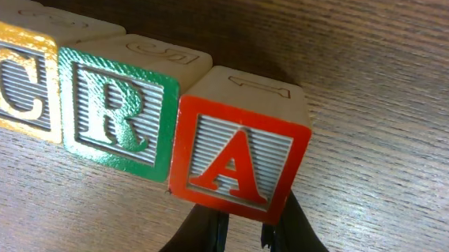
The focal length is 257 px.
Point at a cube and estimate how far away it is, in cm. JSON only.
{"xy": [237, 153], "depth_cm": 5.9}
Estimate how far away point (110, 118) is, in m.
0.06
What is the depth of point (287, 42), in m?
0.08
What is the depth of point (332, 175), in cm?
9.1
